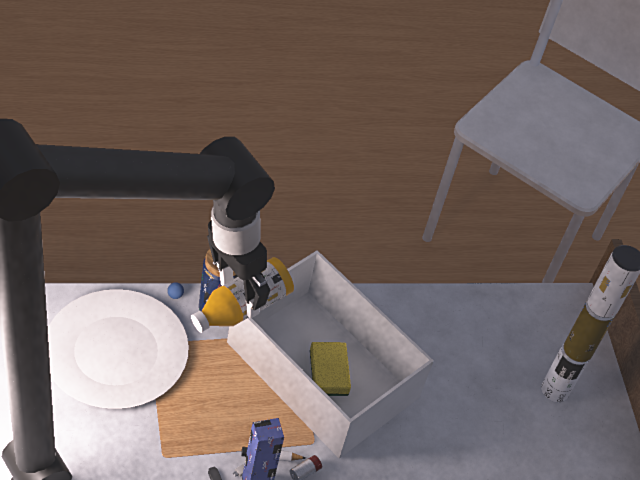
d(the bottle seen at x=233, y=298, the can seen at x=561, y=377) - 0.67 meters.
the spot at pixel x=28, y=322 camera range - 1.48 meters.
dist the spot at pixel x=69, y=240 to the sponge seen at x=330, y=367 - 1.44 meters.
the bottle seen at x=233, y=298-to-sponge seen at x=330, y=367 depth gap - 0.33 meters.
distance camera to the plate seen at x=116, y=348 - 2.11 meters.
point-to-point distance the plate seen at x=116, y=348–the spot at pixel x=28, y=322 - 0.63 meters.
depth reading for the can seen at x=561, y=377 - 2.12 meters.
